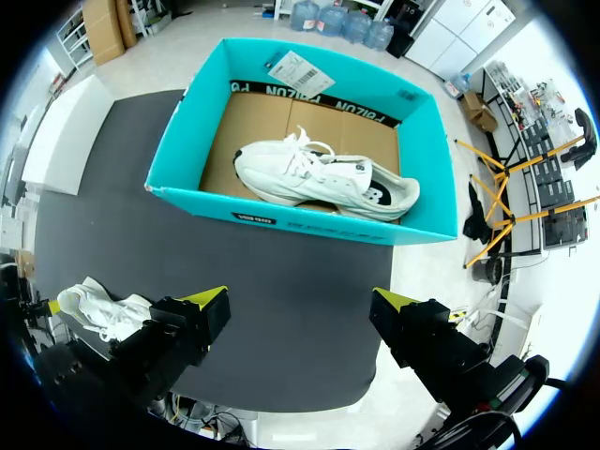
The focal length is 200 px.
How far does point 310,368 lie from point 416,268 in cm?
121.7

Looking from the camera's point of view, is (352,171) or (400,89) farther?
(400,89)

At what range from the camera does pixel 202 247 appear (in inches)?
12.21

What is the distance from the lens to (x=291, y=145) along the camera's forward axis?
10.91 inches

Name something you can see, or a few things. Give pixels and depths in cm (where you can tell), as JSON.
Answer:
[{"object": "white tag", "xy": [295, 67], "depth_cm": 28.2}, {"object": "black strip", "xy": [323, 97], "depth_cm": 35.3}, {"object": "shoebox", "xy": [282, 217]}]

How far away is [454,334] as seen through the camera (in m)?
0.055

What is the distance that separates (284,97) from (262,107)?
0.176 ft

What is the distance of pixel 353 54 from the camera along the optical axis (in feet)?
4.853

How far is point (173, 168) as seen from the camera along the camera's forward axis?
21.3 centimetres

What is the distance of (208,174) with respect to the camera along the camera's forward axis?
0.325 metres

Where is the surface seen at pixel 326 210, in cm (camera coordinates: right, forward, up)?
(4.4, 34.7, 1.9)

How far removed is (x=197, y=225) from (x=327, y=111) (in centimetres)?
35.0

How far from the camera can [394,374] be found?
3.475 feet

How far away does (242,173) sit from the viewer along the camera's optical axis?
292 mm

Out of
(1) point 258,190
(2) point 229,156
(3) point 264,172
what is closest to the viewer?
(3) point 264,172

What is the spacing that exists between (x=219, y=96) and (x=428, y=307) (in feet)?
1.356

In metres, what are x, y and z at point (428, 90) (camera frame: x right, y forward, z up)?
(1.498, 1.595, 1.538)

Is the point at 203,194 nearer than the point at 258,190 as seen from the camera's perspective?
Yes
